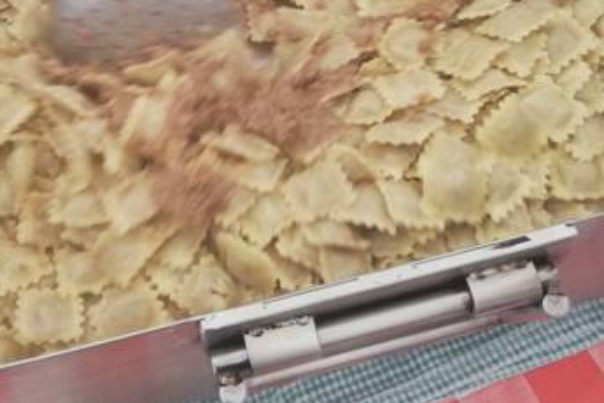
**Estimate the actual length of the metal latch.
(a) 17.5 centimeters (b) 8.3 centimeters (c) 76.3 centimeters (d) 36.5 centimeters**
a

